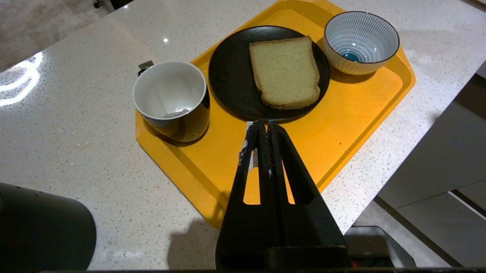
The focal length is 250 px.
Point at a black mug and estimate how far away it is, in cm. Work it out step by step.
Position in the image: (171, 97)
Endpoints: (168, 61), (173, 141)
Apparent size = sqrt((173 - 168)^2 + (141 - 61)^2) = 80 px
Physical size ≈ 10.6 cm
Distance = focal length * physical size / apparent size = 250 * 10.6 / 80 = 33.1 cm
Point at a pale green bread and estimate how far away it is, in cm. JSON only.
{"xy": [285, 72], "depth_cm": 40.3}
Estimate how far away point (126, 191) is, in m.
0.345
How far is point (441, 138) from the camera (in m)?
0.643
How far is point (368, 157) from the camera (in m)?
0.362
